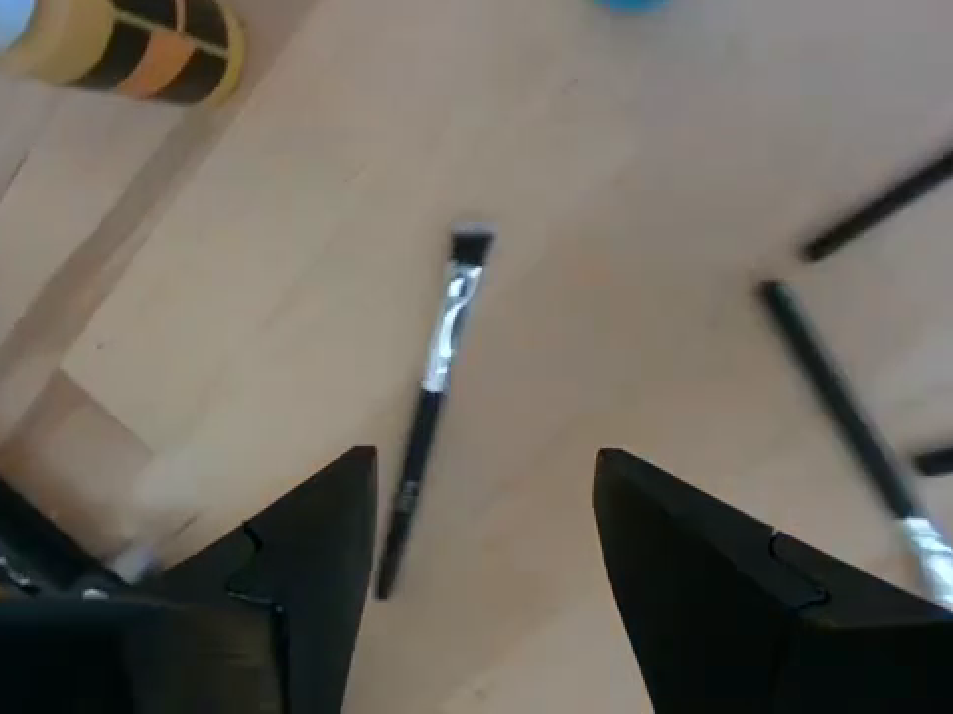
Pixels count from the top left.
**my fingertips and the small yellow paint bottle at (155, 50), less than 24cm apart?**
yes

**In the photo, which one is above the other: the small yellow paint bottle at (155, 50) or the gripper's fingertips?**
the small yellow paint bottle at (155, 50)

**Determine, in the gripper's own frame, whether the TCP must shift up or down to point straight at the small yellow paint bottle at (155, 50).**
up

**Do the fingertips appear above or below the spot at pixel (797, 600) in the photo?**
above

